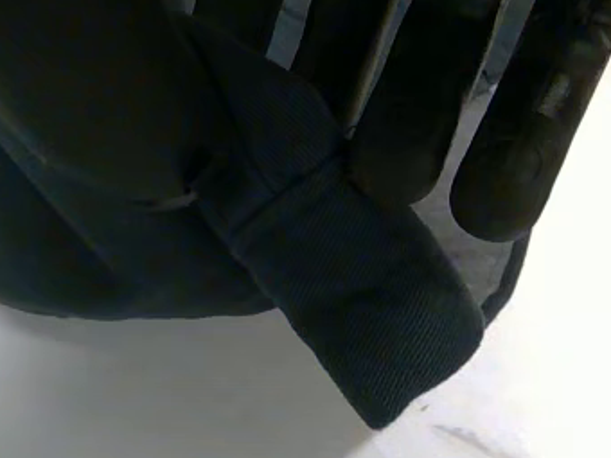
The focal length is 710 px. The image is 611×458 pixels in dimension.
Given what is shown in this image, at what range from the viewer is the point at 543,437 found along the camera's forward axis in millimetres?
217

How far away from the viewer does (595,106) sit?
1.437 ft

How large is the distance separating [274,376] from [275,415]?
0.010 m

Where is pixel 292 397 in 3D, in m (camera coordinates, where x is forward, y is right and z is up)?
(0.174, -0.003, -0.041)

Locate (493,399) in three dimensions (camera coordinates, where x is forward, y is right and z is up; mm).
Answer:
(215, 56, -51)

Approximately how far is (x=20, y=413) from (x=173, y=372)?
3.5cm

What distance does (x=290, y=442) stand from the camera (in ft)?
0.544

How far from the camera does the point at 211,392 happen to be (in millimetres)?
162

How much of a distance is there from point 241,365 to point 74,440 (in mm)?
46

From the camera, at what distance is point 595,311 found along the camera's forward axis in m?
0.281

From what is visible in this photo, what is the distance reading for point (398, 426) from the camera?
18.8 centimetres

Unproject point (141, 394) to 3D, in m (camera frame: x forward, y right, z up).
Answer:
(0.151, -0.035, -0.036)

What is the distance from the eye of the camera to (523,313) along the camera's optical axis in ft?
0.829

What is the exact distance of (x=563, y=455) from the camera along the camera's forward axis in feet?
0.712

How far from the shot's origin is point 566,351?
253 millimetres
